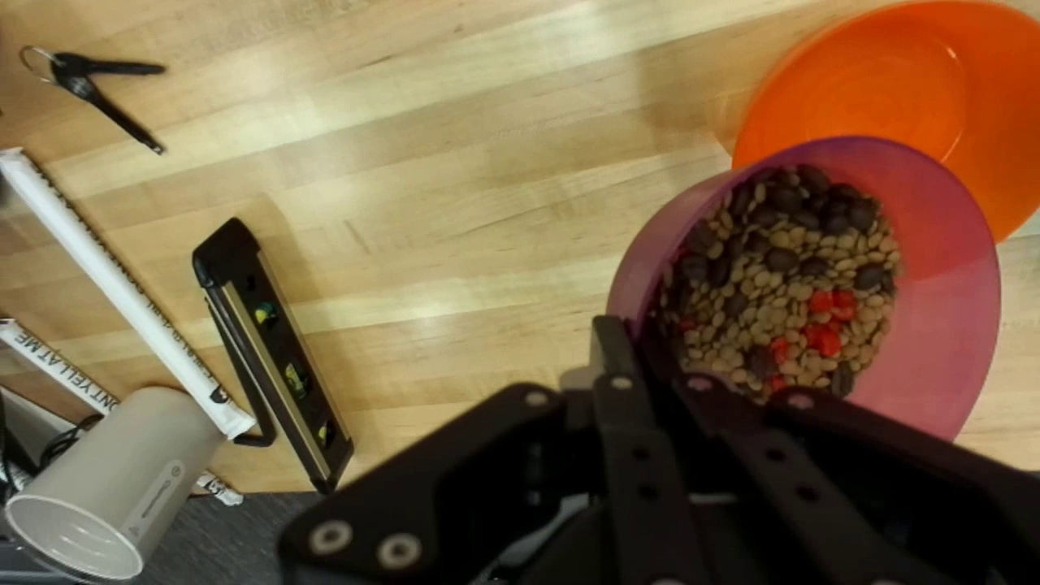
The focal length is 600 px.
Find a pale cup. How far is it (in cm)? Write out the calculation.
Position in the image: (137, 464)
Endpoints: (80, 438), (164, 532)
Apparent size = √((164 - 80)² + (532 - 438)²) = 126 px
Physical size ≈ 9.4 cm
Distance = focal length × physical size / apparent size = 600 × 9.4 / 126 = 44.8 cm
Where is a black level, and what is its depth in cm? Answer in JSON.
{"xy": [280, 357], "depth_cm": 40.7}
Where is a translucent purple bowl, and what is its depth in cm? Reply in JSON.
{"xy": [950, 326], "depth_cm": 19.2}
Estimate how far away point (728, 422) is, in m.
0.108
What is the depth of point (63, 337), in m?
0.488
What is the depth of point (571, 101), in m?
0.293
